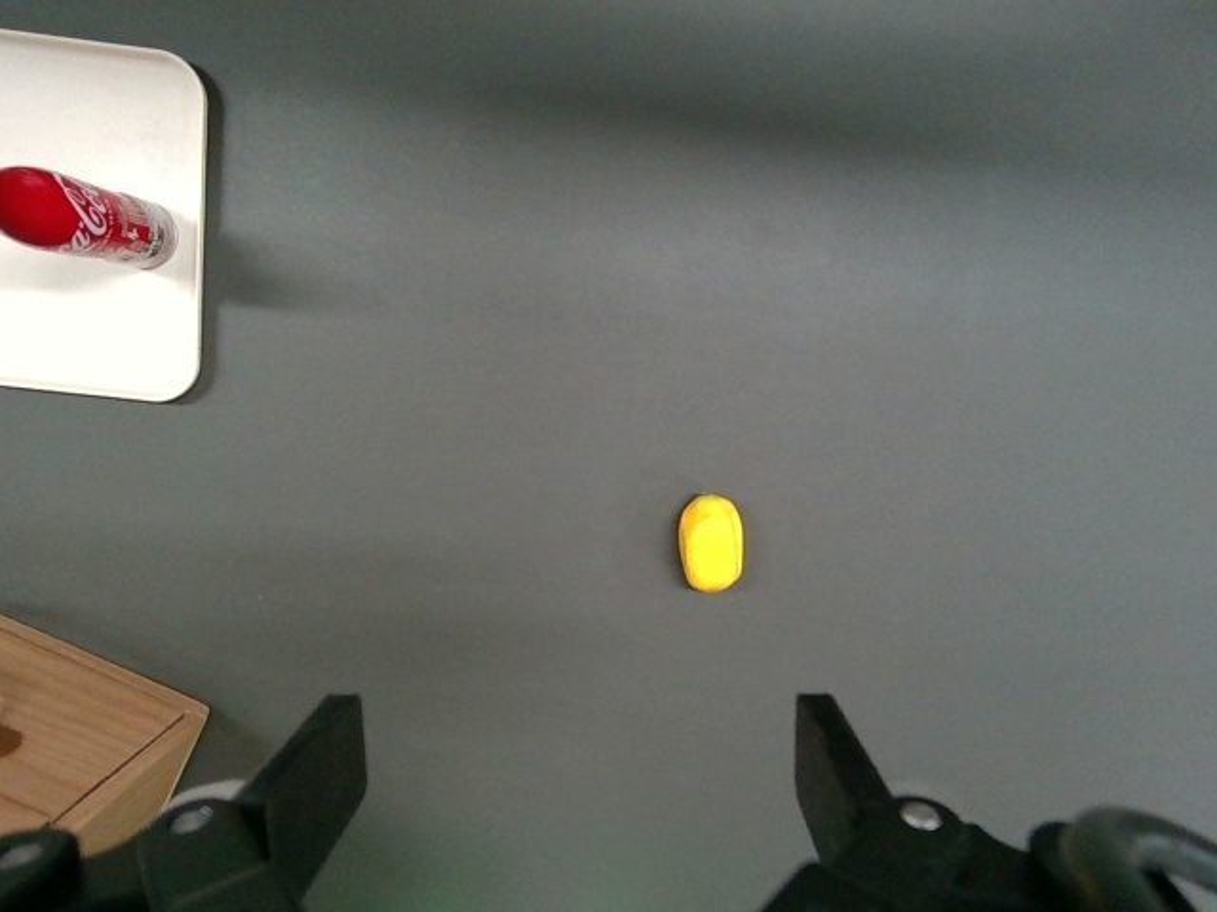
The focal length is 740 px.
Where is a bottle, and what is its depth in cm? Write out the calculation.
Pixel: (80, 215)
Endpoints: (77, 254), (94, 185)
Size in pixels = √((94 − 77)² + (254 − 185)²) = 71 px
Actual size ≈ 4.9 cm
Depth = focal length × actual size ÷ size in pixels = 740 × 4.9 ÷ 71 = 51.1 cm
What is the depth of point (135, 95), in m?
0.556
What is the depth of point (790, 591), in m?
0.633
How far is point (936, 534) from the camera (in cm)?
63.1
